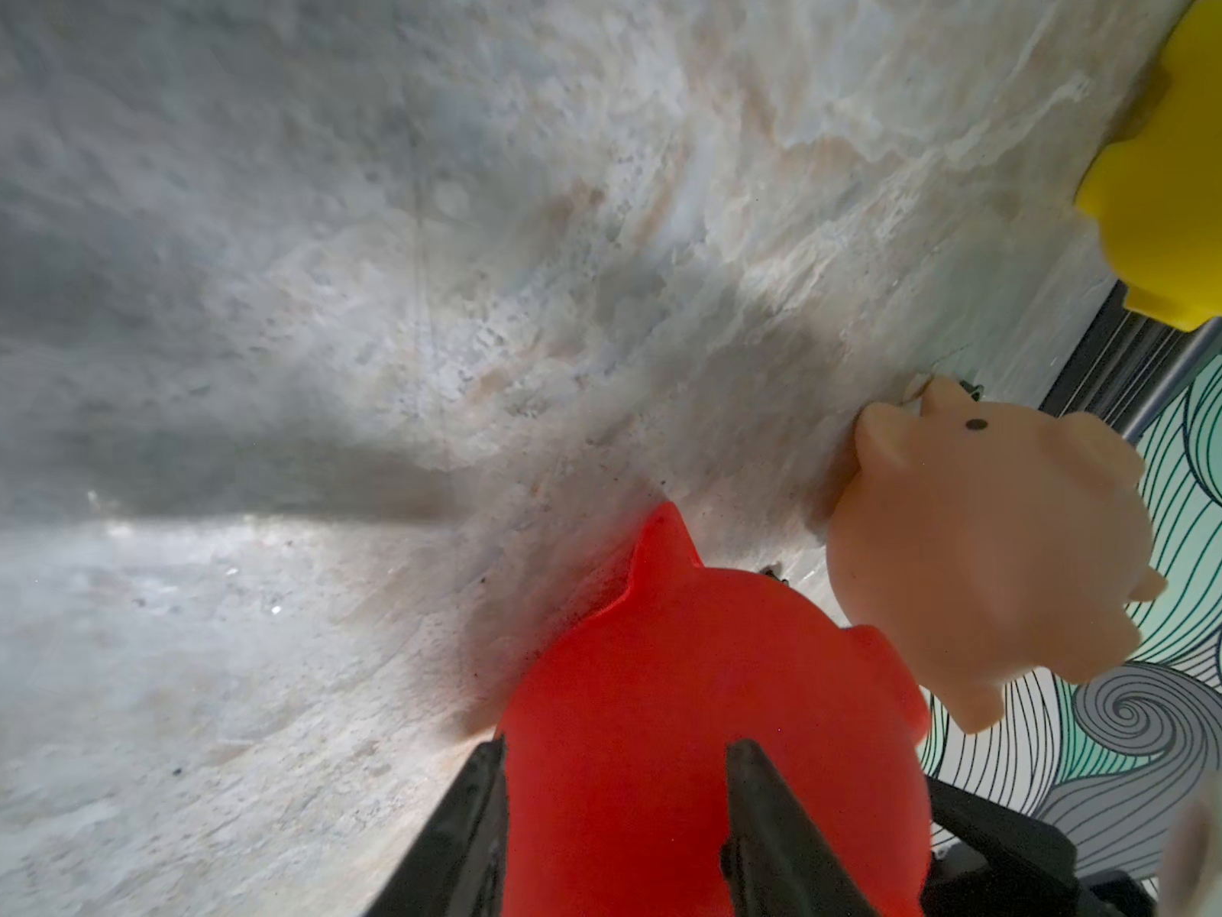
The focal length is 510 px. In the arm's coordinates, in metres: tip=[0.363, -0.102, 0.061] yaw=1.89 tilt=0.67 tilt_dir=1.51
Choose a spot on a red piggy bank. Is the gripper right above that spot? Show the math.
Red piggy bank: at (709, 660)
Where the gripper would land: (490, 567)
Offset right in the image ≈ 0.030 m
Offset up in the image ≈ -0.005 m
Image right, in the arm's axes = (cos(yaw), sin(yaw)) = (cos(1.89), sin(1.89)) = (-0.314, 0.949)
Image up, in the arm's axes = (-sin(yaw), cos(yaw)) = (-0.949, -0.314)
Move = offset right × image right + offset up × image up = 0.030 × (-0.314, 0.949) + (-0.005) × (-0.949, -0.314) = (-0.005, 0.030) m
Goal = tip + move = (0.363, -0.102) + (-0.005, 0.030) = (0.358, -0.072) m
Length of the move = √((-0.005)² + 0.030²) = 0.030 m
Lined up (within 0.02 m)? 0.030 ≥ 0.02, so no
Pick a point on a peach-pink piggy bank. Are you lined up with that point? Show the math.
Peach-pink piggy bank: at (989, 526)
Where the gripper would land: (490, 567)
Offset right in the image ≈ 0.158 m
Offset up in the image ≈ -0.032 m (measured parallel to the ground, though from here the point appears above the landing spot)
Image right, in the arm's axes = (cos(yaw), sin(yaw)) = (cos(1.89), sin(1.89)) = (-0.314, 0.949)
Image up, in the arm's axes = (-sin(yaw), cos(yaw)) = (-0.949, -0.314)
Move = offset right × image right + offset up × image up = 0.158 × (-0.314, 0.949) + (-0.032) × (-0.949, -0.314) = (-0.019, 0.160) m
Goal = tip + move = (0.363, -0.102) + (-0.019, 0.160) = (0.344, 0.058) m
Length of the move = √((-0.019)² + 0.160²) = 0.161 m
Lined up (within 0.02 m)? 0.161 ≥ 0.02, so no
